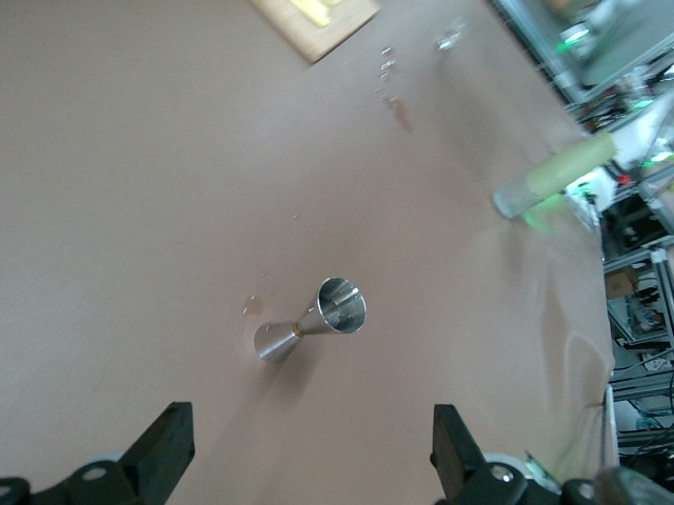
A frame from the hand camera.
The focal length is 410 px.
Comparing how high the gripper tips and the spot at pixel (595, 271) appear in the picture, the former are lower.
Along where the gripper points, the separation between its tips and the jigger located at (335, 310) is 0.17 metres.
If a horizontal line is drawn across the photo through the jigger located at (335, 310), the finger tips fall below it.
